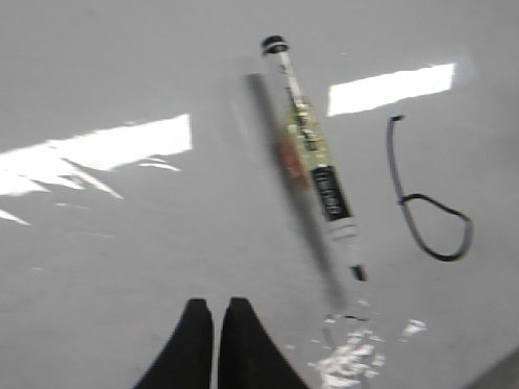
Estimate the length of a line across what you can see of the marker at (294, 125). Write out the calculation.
True span: about 13.9 cm
Opposite edges: (262, 41), (353, 276)
Span in pixels = sqrt((353 - 262)^2 + (276 - 41)^2) = 252 px
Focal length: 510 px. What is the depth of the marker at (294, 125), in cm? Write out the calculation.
Distance from the camera = focal length * true span / span in pixels = 510 * 13.9 / 252 = 28.1 cm
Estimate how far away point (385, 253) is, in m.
0.294
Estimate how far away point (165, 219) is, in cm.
24.9
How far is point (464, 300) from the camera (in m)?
0.302
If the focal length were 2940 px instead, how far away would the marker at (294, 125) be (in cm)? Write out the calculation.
Distance from the camera = focal length * true span / span in pixels = 2940 * 13.9 / 252 = 162.2 cm
